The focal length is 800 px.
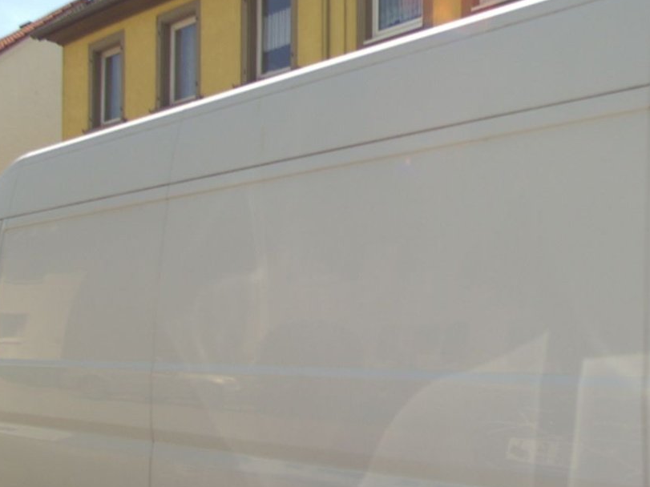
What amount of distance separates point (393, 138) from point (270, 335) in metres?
0.77

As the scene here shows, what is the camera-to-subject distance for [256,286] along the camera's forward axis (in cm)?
289

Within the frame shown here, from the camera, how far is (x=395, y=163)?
2539 millimetres

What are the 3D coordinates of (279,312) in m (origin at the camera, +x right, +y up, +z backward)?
(-0.15, -0.24, -2.77)

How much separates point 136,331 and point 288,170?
973mm

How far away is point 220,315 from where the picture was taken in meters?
2.97

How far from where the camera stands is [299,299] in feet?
8.94

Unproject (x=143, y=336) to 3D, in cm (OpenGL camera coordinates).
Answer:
(-73, -38, -328)

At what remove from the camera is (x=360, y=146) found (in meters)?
2.66

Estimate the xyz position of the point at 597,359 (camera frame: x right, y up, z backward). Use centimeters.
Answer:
(68, -28, -195)

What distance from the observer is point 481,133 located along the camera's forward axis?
7.65ft

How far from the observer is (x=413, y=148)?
251 centimetres

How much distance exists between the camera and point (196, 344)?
3.08 m

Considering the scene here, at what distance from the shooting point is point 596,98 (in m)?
2.12
